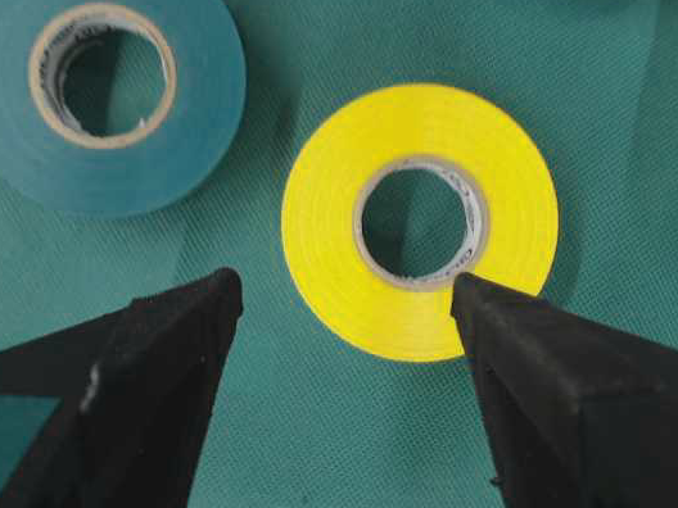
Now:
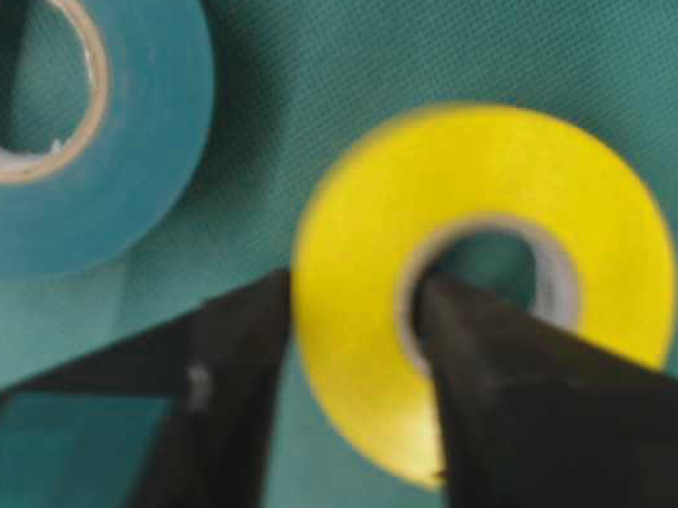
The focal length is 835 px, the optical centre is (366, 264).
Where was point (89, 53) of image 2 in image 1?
[164, 60]
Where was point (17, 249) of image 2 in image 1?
[115, 194]
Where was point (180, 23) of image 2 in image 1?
[223, 38]
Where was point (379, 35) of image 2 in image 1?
[358, 51]
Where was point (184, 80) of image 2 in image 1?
[226, 75]
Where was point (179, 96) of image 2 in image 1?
[223, 86]
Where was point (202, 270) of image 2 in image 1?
[240, 223]
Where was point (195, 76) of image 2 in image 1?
[234, 72]
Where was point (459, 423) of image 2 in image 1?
on the gripper
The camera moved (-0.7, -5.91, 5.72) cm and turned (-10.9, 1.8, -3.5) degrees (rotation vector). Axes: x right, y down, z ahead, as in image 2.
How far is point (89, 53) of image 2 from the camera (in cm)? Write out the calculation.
Match in image 1: (164, 60)
Lens distortion: small
With the camera's turn undone = (164, 60) rotated by (10.9, -1.8, 3.5) degrees = (140, -135)
Parallax in y = -135 − 53 = -188 px
Pixels from centre = -135 − 264 = -399 px
Depth = (focal length × move down − pixels from centre × move ahead) / parallax = (835 × (-5.91) − (-399) × 5.72) / (-188) = (-4934.85 − (-2282.28)) / (-188) = -2652.57 / (-188) = 14.1 cm
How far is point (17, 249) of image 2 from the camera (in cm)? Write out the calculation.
Match in image 1: (115, 194)
Lens distortion: small
With the camera's turn undone = (115, 194) rotated by (10.9, -1.8, 3.5) degrees = (86, 11)
Parallax in y = 11 − 249 = -238 px
Pixels from centre = 11 − 264 = -253 px
Depth = (focal length × move down − pixels from centre × move ahead) / parallax = (835 × (-5.91) − (-253) × 5.72) / (-238) = (-4934.85 − (-1447.16)) / (-238) = -3487.69 / (-238) = 14.7 cm
